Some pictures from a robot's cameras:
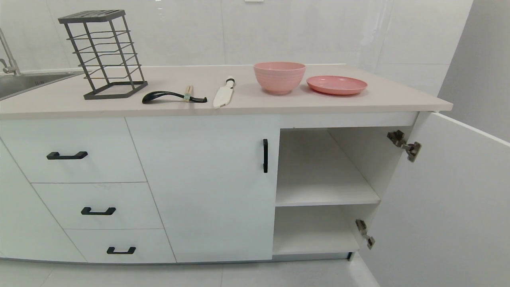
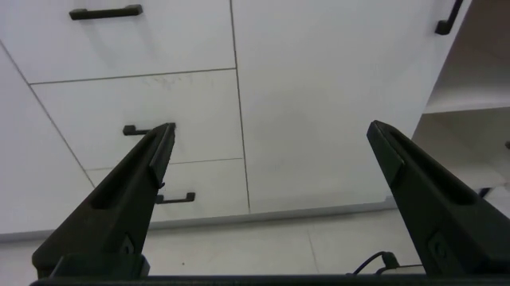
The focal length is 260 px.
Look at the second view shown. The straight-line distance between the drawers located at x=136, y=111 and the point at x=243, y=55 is 232 millimeters.
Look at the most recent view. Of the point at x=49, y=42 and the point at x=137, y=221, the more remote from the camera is the point at x=49, y=42.
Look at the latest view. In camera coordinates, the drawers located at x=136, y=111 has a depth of 501 millimeters.
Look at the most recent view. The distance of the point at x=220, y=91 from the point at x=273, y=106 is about 107 millimeters.
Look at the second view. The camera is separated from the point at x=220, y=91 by 485 millimeters.
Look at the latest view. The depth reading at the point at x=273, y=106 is 515 millimeters.
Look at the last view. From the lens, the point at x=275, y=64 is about 462 millimeters away.
